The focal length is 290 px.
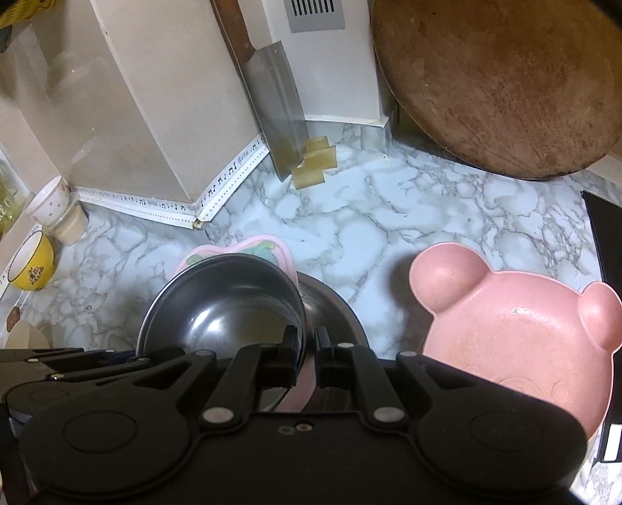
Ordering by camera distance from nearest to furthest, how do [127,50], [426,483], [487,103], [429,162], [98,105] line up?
[426,483] < [127,50] < [98,105] < [487,103] < [429,162]

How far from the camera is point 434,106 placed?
0.318 metres

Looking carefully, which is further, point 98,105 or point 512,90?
point 512,90

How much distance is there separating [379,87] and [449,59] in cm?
11.3

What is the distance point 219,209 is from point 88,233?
0.383 m

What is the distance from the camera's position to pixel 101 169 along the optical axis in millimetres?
347

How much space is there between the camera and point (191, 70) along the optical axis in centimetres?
23.9

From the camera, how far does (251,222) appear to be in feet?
1.250

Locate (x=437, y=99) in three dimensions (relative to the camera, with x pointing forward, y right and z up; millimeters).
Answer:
(307, 173, 218)

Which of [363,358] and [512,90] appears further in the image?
[512,90]

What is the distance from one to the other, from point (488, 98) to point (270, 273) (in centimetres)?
34.9

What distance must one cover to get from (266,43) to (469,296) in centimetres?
40.4

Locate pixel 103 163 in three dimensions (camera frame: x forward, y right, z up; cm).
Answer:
(32.7, -29.2, 14.7)

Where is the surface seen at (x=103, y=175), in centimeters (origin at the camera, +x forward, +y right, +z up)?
(36.0, -31.6, 14.1)

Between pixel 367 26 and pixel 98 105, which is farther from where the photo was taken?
pixel 367 26

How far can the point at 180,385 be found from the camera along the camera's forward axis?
0.067 m

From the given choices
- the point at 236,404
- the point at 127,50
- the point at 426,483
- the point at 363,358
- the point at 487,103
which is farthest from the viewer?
the point at 487,103

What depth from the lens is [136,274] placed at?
0.371m

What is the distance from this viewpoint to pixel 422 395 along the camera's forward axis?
0.066 metres

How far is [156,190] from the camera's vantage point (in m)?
0.321

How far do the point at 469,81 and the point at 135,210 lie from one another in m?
0.489

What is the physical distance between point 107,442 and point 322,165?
1.363 ft

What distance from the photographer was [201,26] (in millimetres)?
220
